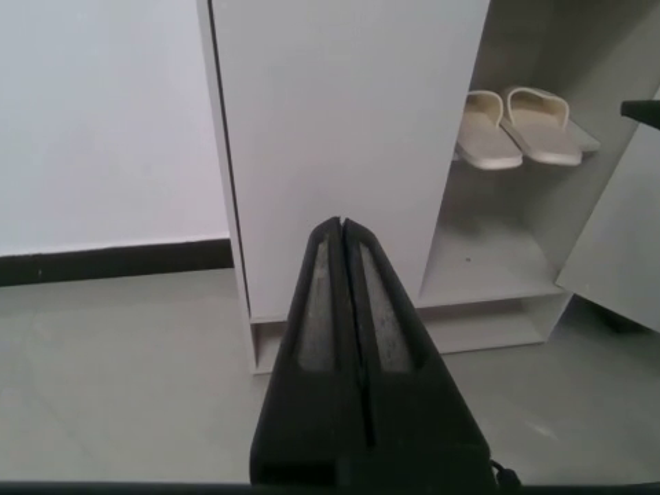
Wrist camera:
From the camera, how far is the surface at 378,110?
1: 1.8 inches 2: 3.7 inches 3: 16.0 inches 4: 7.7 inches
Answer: 3
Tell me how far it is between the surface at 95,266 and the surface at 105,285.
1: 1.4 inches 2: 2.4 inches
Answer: 1
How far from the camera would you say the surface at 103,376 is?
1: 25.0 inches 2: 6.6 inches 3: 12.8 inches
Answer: 1
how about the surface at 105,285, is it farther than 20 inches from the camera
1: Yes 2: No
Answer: 1
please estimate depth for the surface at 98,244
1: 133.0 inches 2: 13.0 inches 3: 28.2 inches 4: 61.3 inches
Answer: 3
